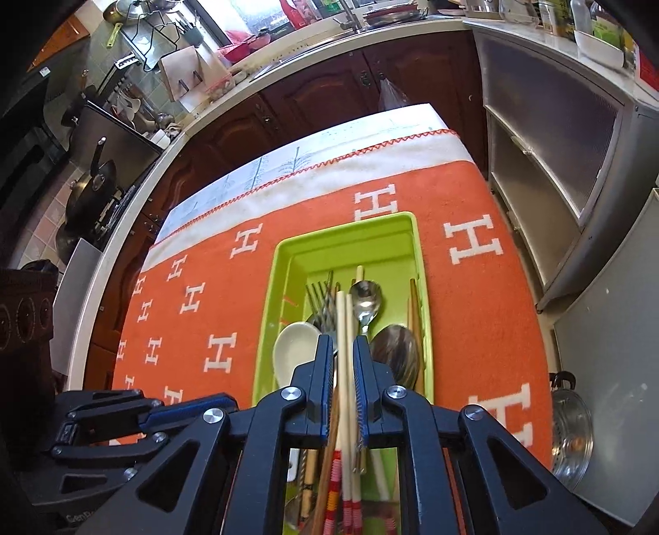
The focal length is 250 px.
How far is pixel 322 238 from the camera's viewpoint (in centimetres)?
20.5

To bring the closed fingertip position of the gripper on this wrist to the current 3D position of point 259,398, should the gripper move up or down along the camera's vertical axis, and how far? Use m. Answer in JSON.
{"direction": "down", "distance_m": 0.044}

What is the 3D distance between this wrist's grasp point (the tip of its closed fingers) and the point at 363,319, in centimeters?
5.7

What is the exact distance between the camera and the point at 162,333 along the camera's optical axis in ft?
1.025

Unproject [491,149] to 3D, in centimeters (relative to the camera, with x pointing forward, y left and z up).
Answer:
(73.6, -57.1, 50.4)

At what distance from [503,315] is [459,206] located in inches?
4.44

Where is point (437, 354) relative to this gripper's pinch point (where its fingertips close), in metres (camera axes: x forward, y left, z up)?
(0.038, -0.068, -0.015)

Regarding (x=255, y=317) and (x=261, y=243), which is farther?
(x=261, y=243)

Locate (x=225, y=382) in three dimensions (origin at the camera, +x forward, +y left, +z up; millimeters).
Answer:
(226, 118, -103)

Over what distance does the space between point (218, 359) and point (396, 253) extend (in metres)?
0.213

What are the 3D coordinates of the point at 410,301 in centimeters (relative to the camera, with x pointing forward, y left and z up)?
(18.9, -5.3, -1.4)

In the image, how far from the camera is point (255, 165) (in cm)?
43.9

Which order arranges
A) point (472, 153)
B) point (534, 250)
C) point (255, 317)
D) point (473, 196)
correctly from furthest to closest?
point (472, 153), point (534, 250), point (255, 317), point (473, 196)

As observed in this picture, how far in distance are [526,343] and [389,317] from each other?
0.110 m

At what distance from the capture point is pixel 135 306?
401mm

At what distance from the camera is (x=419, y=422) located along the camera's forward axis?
0.210 ft

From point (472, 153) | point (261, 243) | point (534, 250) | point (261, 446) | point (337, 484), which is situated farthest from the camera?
point (472, 153)

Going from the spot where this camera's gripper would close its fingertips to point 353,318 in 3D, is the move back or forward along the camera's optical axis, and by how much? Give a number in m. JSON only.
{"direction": "forward", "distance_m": 0.047}

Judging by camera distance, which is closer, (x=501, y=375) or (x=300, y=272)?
(x=501, y=375)

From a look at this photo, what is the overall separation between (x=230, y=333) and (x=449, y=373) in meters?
0.219

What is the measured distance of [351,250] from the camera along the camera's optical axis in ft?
0.696

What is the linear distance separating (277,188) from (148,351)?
1.100 feet

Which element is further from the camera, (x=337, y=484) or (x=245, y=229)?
(x=245, y=229)

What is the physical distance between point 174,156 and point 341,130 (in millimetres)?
694

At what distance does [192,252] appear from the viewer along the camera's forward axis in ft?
1.220

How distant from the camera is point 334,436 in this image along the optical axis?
14.5cm

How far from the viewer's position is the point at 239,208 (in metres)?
0.368
